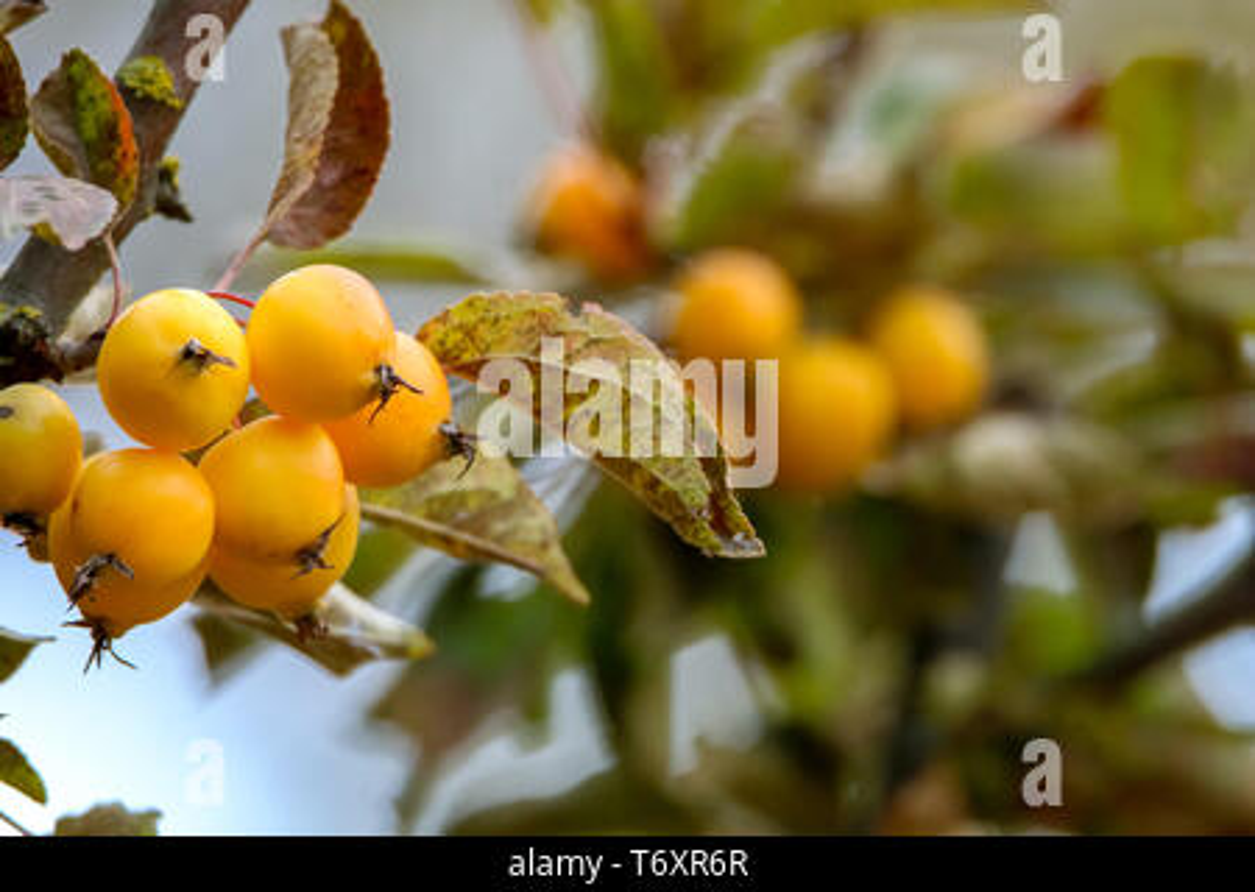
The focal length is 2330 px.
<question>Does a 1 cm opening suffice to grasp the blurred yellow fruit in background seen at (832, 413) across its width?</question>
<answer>nope</answer>
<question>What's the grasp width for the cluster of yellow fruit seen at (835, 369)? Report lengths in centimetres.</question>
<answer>5.5</answer>
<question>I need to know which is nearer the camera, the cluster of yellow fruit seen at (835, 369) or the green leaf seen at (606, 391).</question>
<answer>green leaf</answer>
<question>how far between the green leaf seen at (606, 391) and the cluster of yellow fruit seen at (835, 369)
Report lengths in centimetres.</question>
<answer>17.5</answer>
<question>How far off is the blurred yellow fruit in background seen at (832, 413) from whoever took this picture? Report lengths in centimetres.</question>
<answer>40.2</answer>
